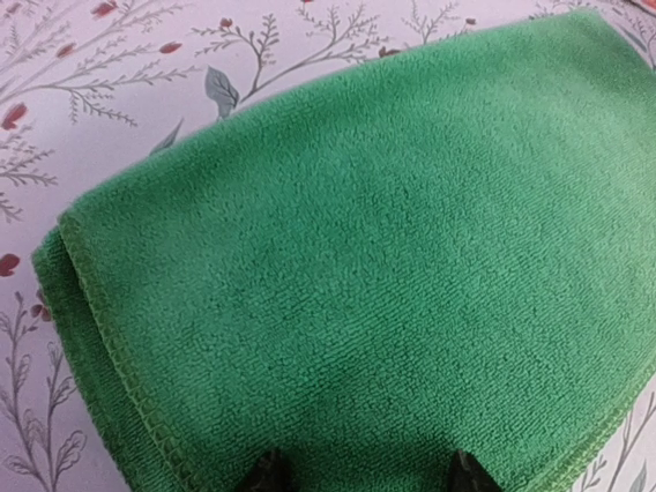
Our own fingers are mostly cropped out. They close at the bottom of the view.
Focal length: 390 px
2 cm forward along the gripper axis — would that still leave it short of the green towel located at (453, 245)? Yes
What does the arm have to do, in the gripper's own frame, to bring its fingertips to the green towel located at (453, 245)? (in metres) 0.024 m to the right, 0.046 m up, 0.040 m forward
